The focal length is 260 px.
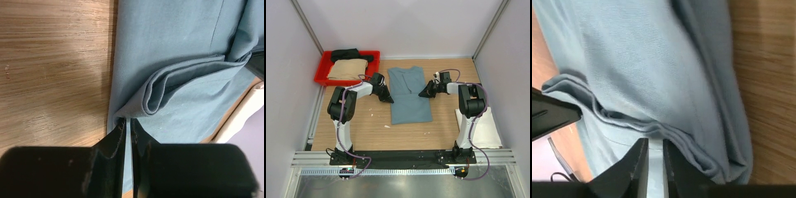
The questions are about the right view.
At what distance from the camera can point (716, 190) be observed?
0.034 m

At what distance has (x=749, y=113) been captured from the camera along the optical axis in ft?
0.346

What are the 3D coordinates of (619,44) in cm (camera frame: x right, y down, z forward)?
(-2.5, -3.0, 14.6)

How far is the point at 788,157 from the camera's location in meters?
0.098

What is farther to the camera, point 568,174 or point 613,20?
point 568,174

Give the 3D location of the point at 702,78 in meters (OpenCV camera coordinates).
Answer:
(0.015, -0.008, 0.105)

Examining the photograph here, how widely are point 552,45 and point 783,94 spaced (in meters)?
0.231

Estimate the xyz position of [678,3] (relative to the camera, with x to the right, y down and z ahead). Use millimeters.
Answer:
(6, -37, 103)

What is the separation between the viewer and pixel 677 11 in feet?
0.347

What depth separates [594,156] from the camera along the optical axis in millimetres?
302

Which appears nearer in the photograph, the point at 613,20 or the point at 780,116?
the point at 780,116

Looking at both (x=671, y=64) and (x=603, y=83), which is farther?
(x=603, y=83)

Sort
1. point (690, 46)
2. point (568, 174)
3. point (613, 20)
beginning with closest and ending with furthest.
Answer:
point (690, 46) < point (613, 20) < point (568, 174)

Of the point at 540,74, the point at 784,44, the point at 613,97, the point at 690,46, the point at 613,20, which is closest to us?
the point at 784,44

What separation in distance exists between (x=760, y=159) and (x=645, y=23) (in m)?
0.078

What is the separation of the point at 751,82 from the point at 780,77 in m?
0.012

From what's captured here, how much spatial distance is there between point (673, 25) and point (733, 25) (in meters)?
0.023

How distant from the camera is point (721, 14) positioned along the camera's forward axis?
0.095 meters

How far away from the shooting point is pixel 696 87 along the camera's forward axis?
4.32 inches

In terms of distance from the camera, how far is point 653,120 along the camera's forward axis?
14.7 cm

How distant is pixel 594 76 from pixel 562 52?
101mm

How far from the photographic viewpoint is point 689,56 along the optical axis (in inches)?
4.20

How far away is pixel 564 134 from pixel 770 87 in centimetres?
51.3
